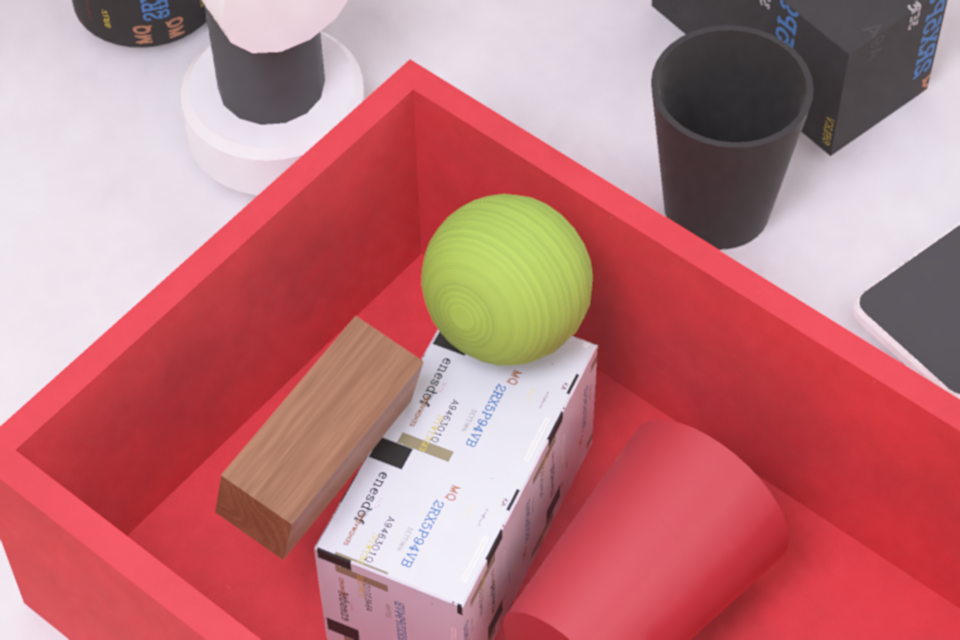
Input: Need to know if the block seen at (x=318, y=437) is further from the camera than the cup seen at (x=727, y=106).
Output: No.
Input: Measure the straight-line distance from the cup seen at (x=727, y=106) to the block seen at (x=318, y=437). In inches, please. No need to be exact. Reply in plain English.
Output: distance from the cup seen at (x=727, y=106) to the block seen at (x=318, y=437) is roughly 12 in
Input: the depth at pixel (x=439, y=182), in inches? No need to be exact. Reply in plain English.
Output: Pixel (x=439, y=182) sits 40 in from the camera.
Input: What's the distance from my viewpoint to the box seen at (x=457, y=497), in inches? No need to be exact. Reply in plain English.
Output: In this image, the depth of the box seen at (x=457, y=497) is roughly 35 in.
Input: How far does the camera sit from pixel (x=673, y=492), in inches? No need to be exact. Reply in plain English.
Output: The camera depth at pixel (x=673, y=492) is 35 in.
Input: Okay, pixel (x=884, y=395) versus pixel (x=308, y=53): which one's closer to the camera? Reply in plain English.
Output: Pixel (x=884, y=395) and pixel (x=308, y=53) differ in depth, and the closer of them is pixel (x=884, y=395).
